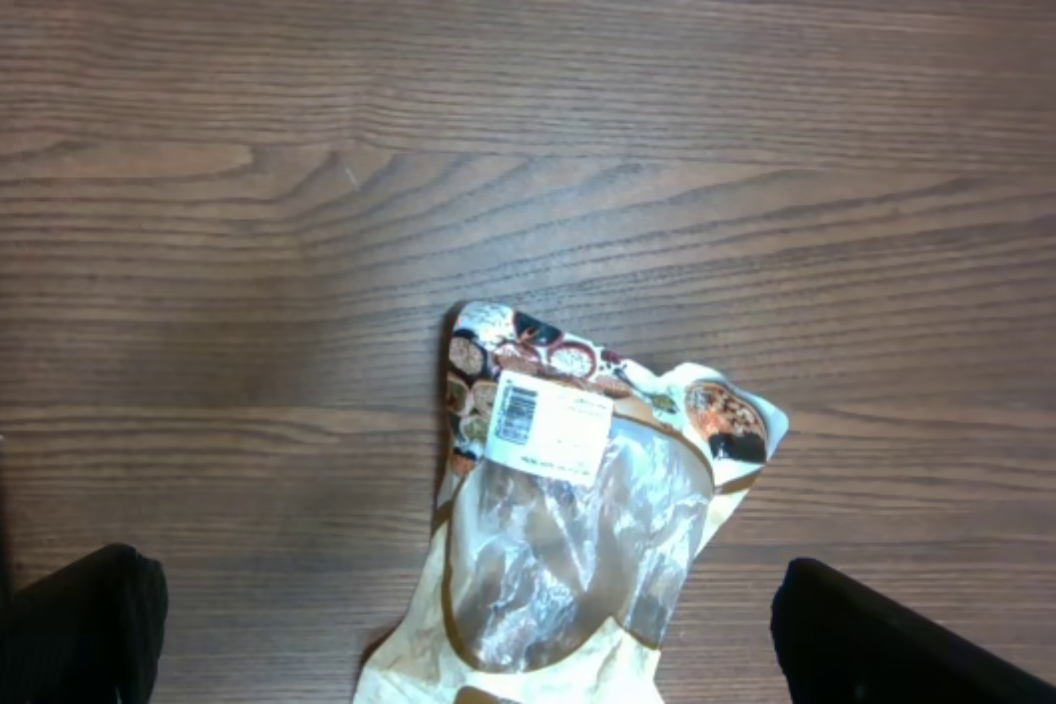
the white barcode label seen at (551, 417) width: 5 centimetres.
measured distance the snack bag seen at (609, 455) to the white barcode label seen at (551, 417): 3 centimetres.
